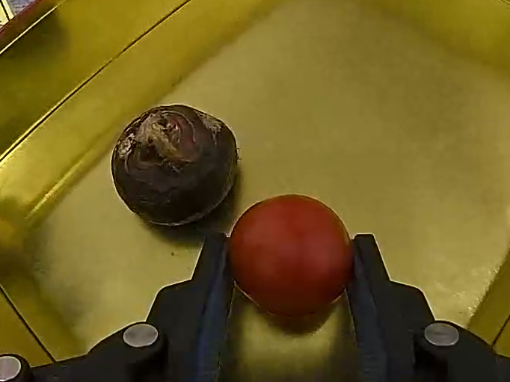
The side of the image the red tomato seen at column 289, row 244 must move toward to reach the dark wrinkled fruit seen at column 173, row 166 is the left.
Vertical direction in the photo, the red tomato seen at column 289, row 244 to the dark wrinkled fruit seen at column 173, row 166: up.
